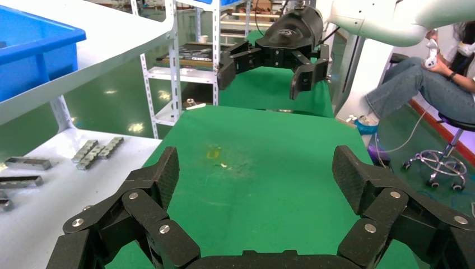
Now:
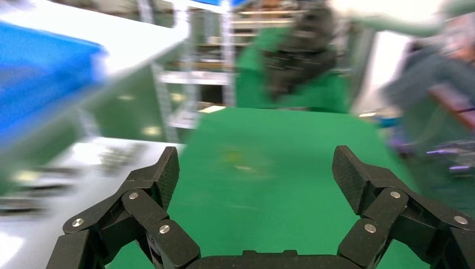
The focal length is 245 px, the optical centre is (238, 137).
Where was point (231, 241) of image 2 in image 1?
[212, 238]
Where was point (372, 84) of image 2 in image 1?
[355, 92]
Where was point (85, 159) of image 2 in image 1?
[63, 152]
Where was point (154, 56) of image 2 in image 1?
[143, 47]
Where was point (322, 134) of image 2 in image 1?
[306, 136]
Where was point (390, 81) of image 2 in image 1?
[372, 90]
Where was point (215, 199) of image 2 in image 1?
[197, 196]
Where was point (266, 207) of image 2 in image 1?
[249, 206]
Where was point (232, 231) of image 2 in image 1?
[213, 228]
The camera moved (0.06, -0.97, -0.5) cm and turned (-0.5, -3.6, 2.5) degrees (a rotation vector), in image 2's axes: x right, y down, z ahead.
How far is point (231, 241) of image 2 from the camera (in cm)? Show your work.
Match in image 1: (212, 238)
Lens distortion: small
Without the rotation = (212, 238) rotated by (0.5, 3.6, -2.5) degrees = (232, 236)
Disparity in y = 236 − 241 = -5 px, too small to triangulate
Depth ≈ 41.9 cm
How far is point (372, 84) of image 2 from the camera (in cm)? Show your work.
Match in image 1: (355, 92)
Lens distortion: small
Without the rotation = (355, 92) rotated by (0.5, 3.6, -2.5) degrees = (373, 83)
Disparity in x = 373 − 372 = 1 px, too small to triangulate
Depth ≈ 140.8 cm
